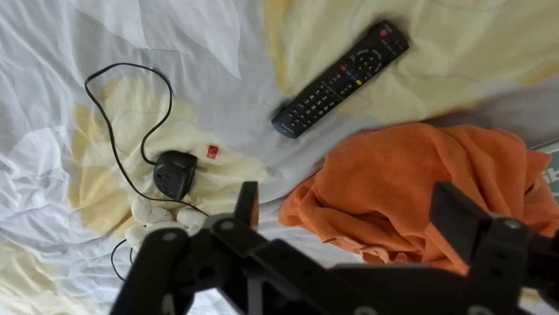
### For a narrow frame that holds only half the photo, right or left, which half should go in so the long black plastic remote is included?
right

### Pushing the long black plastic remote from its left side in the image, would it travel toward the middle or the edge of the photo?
the edge

